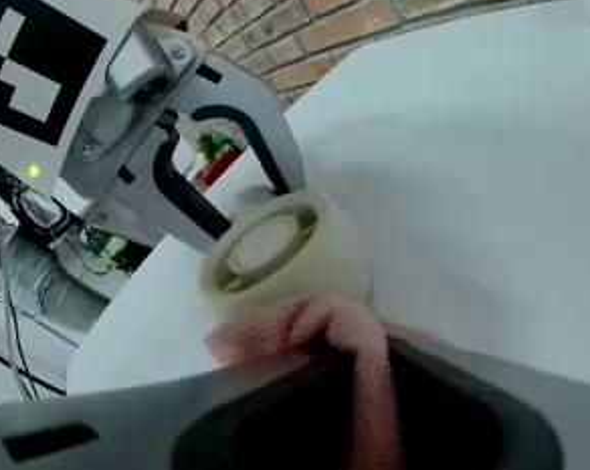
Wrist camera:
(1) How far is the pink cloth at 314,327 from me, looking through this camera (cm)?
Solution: Roughly 11.3 cm from the viewpoint.
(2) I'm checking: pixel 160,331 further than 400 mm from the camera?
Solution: No.
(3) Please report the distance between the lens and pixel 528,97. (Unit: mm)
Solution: 142 mm or so.
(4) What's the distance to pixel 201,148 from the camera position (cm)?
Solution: Estimated at 129.6 cm.
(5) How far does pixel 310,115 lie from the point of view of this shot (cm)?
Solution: Somewhere near 34.0 cm.
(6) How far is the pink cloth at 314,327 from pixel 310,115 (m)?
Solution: Roughly 0.285 m in a straight line.
